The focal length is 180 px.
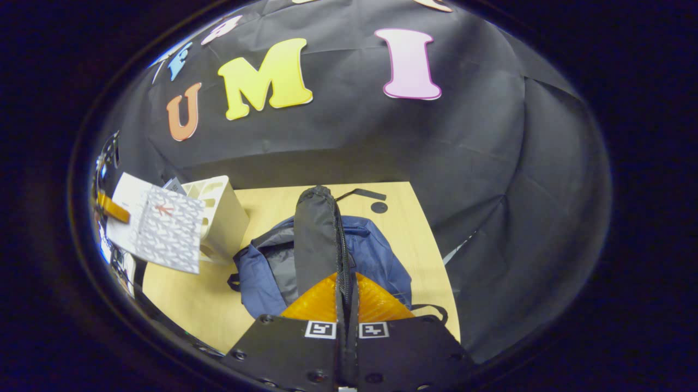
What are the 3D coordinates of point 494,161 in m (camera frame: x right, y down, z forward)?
(0.541, -0.213, 0.459)

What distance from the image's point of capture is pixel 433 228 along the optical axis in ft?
2.561

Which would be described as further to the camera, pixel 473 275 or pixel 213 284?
pixel 473 275

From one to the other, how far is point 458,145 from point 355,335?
638mm

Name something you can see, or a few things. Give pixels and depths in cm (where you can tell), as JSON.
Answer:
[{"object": "bookshelf", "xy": [221, 217], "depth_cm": 42.1}, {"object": "small black disc", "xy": [379, 207], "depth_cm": 58.9}, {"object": "blue schoolbag", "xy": [376, 255], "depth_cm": 39.3}, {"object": "held book", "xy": [164, 229]}, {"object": "black strap", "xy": [362, 193], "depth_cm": 64.9}]

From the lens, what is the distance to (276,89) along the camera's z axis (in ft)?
1.332

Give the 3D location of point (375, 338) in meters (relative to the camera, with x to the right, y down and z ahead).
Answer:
(0.013, 0.061, 0.057)

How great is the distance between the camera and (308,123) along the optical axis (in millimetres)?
497

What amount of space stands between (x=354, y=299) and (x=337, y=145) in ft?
1.794

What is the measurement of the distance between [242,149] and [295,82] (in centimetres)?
35.6

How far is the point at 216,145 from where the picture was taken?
56.0 centimetres

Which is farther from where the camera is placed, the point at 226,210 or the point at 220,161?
the point at 220,161

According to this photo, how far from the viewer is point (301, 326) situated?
0.065 meters

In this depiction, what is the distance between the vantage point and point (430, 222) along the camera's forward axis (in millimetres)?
762

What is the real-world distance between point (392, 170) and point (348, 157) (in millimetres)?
170

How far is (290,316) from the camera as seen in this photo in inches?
3.06

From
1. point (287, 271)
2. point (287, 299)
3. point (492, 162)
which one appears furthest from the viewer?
point (492, 162)

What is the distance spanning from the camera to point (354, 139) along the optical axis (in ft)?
1.726
